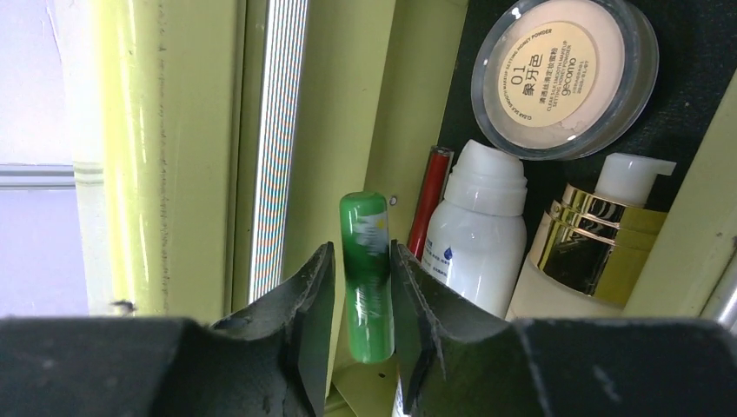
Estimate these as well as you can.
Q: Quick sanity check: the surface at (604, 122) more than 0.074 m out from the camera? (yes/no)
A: yes
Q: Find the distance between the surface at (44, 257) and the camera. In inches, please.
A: 21.8 in
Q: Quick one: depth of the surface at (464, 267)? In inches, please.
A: 6.2 in
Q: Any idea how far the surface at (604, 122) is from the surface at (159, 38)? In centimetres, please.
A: 13.5 cm
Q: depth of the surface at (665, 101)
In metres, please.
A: 0.129 m
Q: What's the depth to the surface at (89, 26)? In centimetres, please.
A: 9.6 cm
